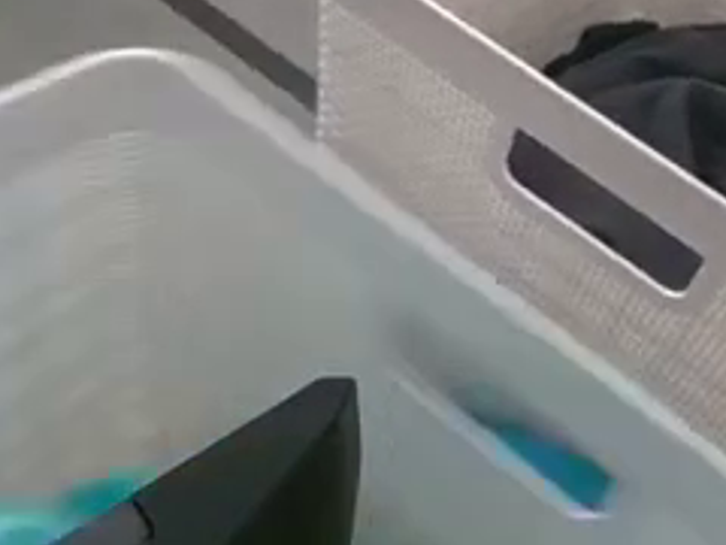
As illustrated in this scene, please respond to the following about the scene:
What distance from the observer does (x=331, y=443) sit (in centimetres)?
9.2

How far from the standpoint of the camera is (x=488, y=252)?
1.273 feet

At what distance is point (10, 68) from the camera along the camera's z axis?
1.901m

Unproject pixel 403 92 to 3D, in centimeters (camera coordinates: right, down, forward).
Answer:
(1.7, -6.8, 37.0)

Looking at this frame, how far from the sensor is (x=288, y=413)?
3.80 inches

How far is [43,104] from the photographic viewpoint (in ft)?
0.983

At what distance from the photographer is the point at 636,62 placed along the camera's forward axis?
1.696 ft

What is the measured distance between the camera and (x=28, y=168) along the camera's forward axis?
0.310 metres

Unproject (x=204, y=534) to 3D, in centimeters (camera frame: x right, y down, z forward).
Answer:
(-1.1, 1.8, 7.1)

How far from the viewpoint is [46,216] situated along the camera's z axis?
32.5 centimetres

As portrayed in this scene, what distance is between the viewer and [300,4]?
7.101 feet

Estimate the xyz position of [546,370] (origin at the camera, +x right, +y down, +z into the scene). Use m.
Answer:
(0.050, 0.026, 0.261)
